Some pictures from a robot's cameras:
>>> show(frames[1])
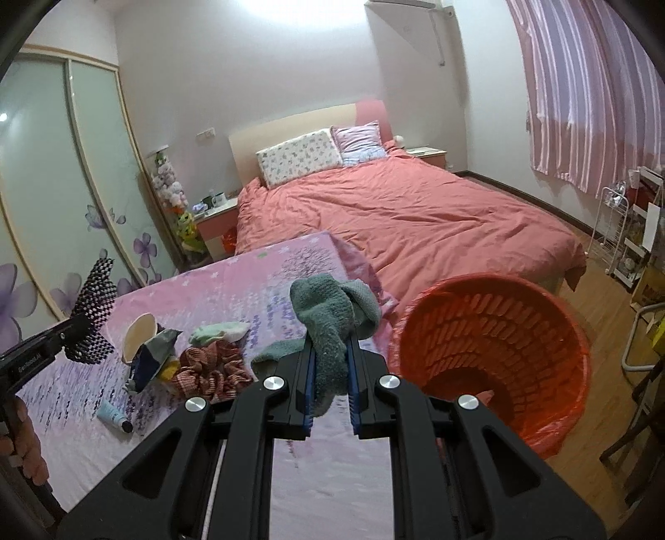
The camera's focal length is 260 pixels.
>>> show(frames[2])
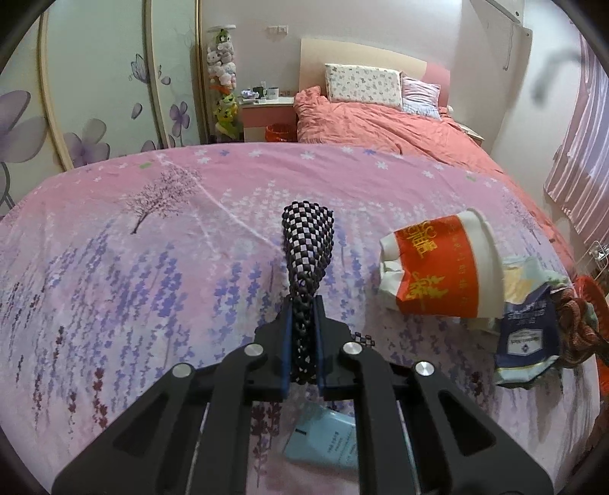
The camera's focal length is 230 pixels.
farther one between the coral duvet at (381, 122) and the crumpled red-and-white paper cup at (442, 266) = the coral duvet
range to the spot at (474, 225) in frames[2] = 13.0 cm
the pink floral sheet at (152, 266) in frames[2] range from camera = 17.6 cm
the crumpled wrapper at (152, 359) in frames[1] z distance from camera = 26.1 cm
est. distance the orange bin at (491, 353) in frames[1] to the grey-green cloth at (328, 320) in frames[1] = 44.0 cm
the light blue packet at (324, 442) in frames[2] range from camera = 9.6 cm
